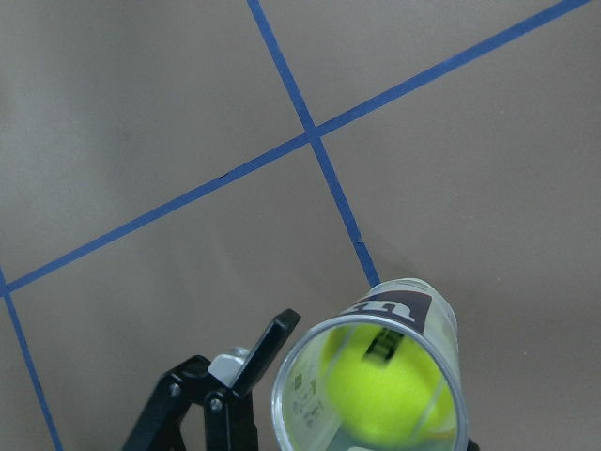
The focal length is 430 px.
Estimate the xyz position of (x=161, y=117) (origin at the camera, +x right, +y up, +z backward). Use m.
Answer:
(-0.138, 0.105, -0.431)

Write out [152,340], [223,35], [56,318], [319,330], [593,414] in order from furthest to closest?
[56,318], [152,340], [223,35], [593,414], [319,330]

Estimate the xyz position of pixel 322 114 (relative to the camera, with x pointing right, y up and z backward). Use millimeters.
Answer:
(19, 97, -384)

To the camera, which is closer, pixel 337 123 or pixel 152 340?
pixel 337 123

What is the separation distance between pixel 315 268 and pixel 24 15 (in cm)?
42.9

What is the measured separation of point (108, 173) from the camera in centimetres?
45.2

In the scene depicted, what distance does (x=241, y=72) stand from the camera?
0.405m

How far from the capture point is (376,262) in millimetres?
374

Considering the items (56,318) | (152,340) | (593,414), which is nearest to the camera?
(593,414)

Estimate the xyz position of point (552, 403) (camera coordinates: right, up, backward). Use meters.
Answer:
(0.196, -0.140, -0.336)

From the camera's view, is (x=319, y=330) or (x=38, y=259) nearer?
(x=319, y=330)

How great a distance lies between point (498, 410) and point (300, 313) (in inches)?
7.05

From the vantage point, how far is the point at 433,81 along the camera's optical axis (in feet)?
1.169

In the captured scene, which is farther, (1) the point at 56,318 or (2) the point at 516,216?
(1) the point at 56,318

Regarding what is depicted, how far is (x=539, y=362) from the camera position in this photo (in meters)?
0.338

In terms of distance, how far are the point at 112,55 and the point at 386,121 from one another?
291 mm

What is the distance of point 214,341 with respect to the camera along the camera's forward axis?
0.421 metres

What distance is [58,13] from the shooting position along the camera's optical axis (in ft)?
1.524

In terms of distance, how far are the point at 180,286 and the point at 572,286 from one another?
34.2 cm

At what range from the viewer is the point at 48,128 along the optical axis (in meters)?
0.473

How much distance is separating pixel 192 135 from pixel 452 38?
0.814ft

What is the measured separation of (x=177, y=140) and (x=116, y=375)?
254mm

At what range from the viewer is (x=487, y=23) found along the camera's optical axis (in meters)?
0.343
